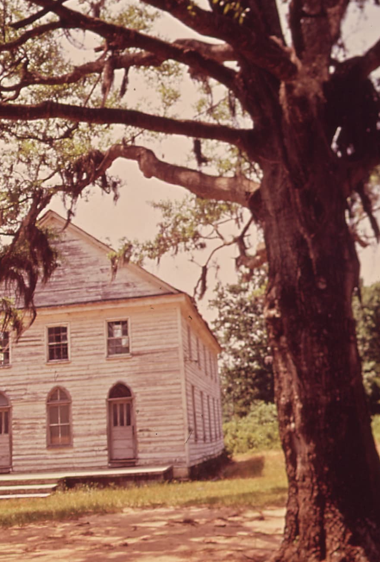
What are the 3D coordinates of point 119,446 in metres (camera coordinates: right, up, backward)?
(-1.74, -4.08, -12.85)

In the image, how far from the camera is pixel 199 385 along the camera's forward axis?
1138cm

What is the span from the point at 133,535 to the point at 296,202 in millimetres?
4717

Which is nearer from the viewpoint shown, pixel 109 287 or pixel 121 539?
pixel 121 539

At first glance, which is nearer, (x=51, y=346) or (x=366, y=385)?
(x=366, y=385)

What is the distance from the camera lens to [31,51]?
573 centimetres

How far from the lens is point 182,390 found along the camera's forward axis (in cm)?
1139

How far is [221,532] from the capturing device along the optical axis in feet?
19.2

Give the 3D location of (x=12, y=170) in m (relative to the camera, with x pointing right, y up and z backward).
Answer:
(-2.07, 1.29, -6.08)

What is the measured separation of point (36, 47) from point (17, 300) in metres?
2.98

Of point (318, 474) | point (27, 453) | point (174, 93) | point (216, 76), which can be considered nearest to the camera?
point (318, 474)

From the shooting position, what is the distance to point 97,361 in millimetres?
12142

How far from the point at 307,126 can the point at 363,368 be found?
1.97 metres

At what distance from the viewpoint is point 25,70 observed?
5.62 meters

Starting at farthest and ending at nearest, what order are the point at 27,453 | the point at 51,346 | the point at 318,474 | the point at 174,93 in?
the point at 27,453 → the point at 51,346 → the point at 174,93 → the point at 318,474

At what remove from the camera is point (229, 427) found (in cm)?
613

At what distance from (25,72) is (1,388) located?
7.15 meters

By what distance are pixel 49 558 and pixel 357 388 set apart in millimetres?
3860

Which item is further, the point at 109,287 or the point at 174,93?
the point at 109,287

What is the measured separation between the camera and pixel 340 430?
3.89 meters

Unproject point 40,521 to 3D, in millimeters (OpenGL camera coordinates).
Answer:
(-2327, -3736, -8042)

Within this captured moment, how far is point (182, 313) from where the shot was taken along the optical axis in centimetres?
1100

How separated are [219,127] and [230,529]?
14.2ft
